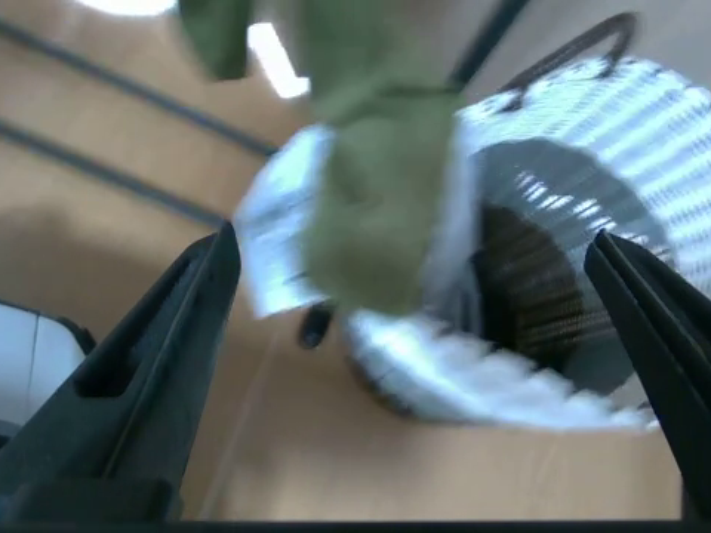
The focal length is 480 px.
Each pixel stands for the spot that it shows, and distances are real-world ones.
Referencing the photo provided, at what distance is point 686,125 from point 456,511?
24.40 inches

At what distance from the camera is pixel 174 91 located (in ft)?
2.547

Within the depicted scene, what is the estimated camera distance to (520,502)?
2.512 ft

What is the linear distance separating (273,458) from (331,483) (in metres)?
0.091

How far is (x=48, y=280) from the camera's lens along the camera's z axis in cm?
65.8

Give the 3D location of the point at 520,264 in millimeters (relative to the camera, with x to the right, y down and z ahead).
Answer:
(286, -4, 820)

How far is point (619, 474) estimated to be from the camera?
0.829m

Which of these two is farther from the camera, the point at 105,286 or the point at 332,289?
the point at 105,286

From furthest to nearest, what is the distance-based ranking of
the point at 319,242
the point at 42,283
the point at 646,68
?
the point at 42,283 → the point at 646,68 → the point at 319,242

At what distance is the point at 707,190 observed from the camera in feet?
1.867

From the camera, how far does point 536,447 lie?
0.799 meters

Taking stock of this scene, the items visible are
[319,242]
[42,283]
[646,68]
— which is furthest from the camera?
[42,283]

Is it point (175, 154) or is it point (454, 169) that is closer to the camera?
point (454, 169)

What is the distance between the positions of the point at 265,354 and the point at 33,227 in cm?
35.6

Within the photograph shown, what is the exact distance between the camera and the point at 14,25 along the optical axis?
737 millimetres

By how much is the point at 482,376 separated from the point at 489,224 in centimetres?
45.1

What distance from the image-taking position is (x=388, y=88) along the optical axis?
0.257 meters

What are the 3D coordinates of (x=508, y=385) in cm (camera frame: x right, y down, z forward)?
(11.7, 9.0, 36.0)

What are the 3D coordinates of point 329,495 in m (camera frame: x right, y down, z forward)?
(-0.035, 0.325, 0.689)

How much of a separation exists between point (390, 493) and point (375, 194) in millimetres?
580

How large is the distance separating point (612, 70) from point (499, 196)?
261 mm

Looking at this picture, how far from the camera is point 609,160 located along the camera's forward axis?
0.617 metres
